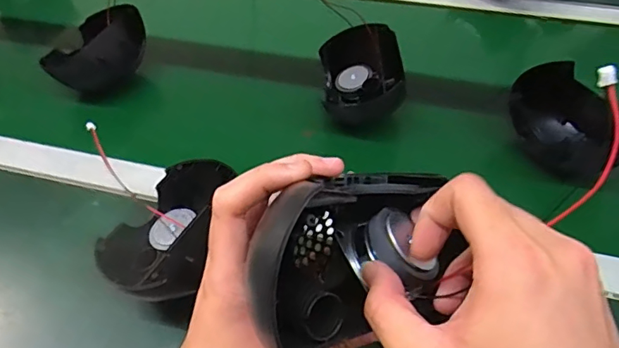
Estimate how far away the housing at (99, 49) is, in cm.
61.3
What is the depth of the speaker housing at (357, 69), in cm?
57.7
